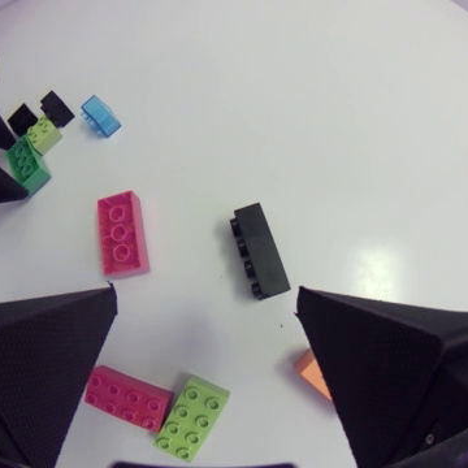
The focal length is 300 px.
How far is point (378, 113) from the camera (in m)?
0.246
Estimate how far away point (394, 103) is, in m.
0.247
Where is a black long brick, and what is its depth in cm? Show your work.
Location: (260, 250)
Edges: (243, 206), (273, 295)
Size in pixels = √((273 − 243)² + (295 − 206)²) = 94 px
Real size ≈ 6.2 cm
Depth = focal length × real size ÷ size in pixels = 300 × 6.2 ÷ 94 = 19.8 cm
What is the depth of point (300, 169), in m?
0.237
